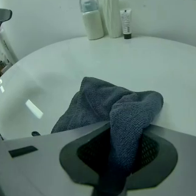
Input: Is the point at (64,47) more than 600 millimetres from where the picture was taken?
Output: no
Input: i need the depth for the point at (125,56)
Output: 230 millimetres
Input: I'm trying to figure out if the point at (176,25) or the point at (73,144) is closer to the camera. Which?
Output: the point at (73,144)
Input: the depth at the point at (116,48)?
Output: 276 millimetres
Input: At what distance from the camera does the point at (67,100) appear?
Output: 188 millimetres
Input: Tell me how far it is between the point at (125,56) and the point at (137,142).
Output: 222 millimetres
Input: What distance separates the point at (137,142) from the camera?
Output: 76 millimetres
